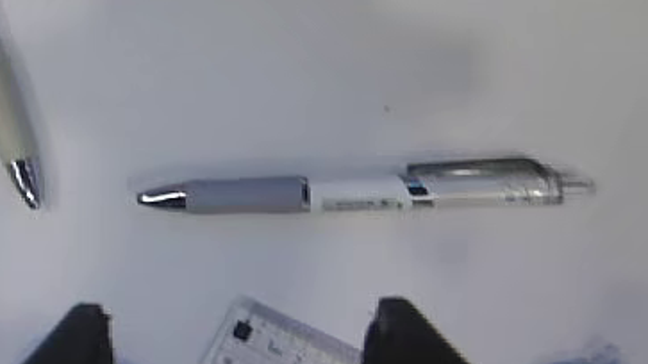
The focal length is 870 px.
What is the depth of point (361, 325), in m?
0.287
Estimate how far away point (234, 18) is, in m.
0.301
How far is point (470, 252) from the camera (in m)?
0.291
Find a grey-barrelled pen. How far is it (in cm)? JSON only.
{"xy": [365, 190], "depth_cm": 28.4}
